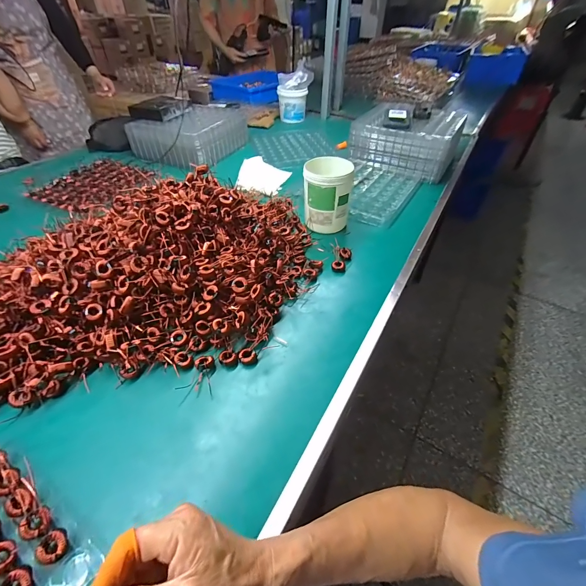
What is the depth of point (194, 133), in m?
0.999
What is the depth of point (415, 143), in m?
0.885
